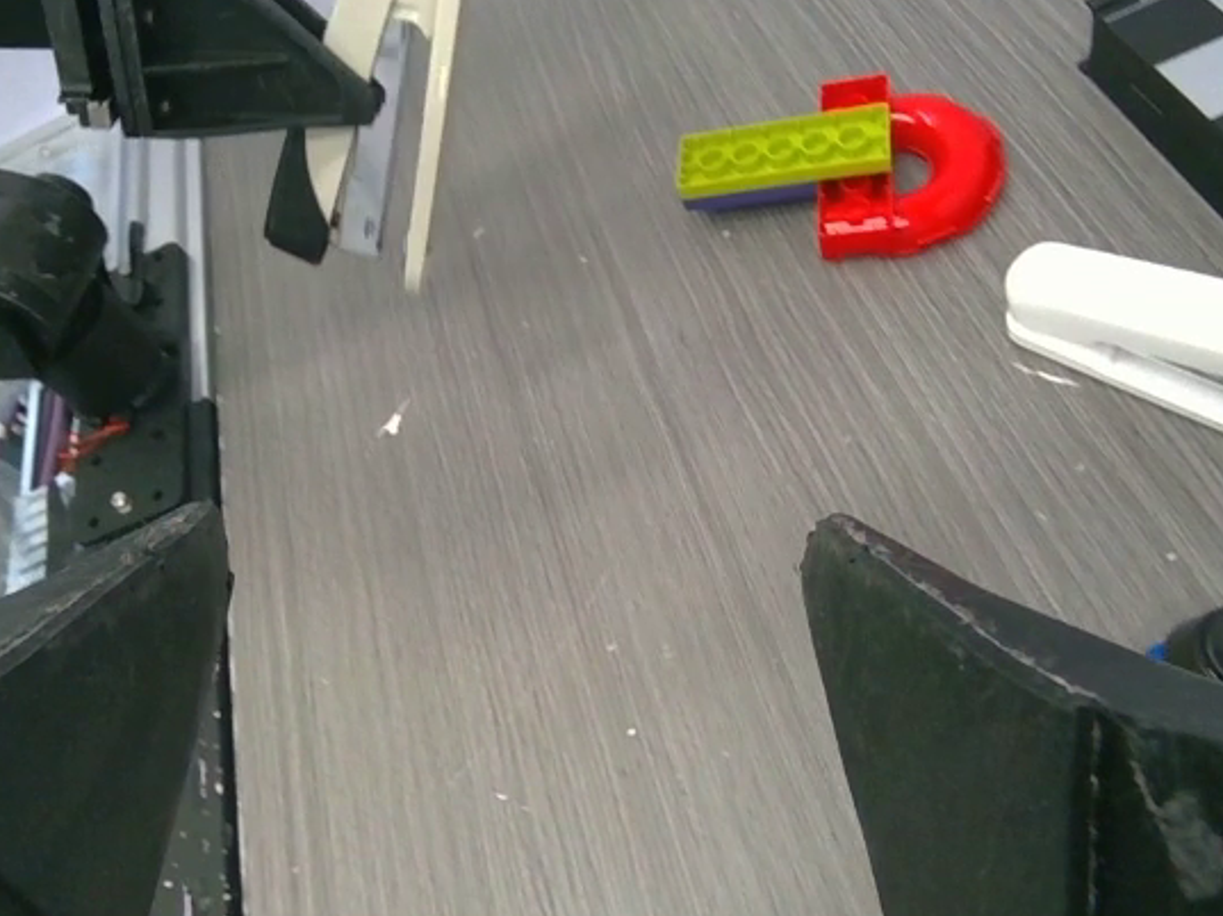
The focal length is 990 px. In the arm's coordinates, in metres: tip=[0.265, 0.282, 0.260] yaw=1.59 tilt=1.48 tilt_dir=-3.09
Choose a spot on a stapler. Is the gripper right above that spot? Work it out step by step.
Stapler: at (1210, 345)
Where the gripper would land: (738, 848)
Error right in the picture ≈ 0.181 m
Error up in the picture ≈ 0.132 m
Picture right, in the arm's axes = (cos(yaw), sin(yaw)) = (cos(1.59), sin(1.59)) = (-0.019, 1.000)
Picture up, in the arm's axes = (-sin(yaw), cos(yaw)) = (-1.000, -0.019)
Move = error right × picture right + error up × picture up = 0.181 × (-0.019, 1.000) + 0.132 × (-1.000, -0.019) = (-0.135, 0.178) m
Target = tip + move = (0.265, 0.282) + (-0.135, 0.178) = (0.130, 0.460) m
Length of the move = √((-0.135)² + 0.178²) = 0.223 m
Lined up (within 0.02 m)? 0.223 ≥ 0.02, so no
